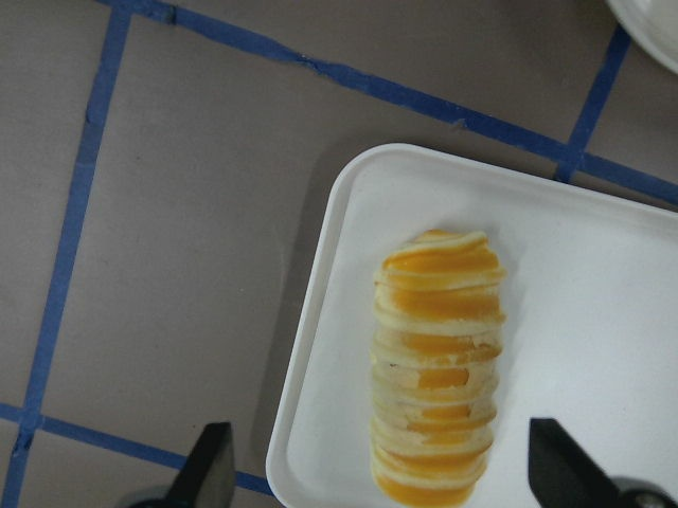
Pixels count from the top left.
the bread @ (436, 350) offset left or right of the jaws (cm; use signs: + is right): 3
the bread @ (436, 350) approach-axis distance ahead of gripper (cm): 7
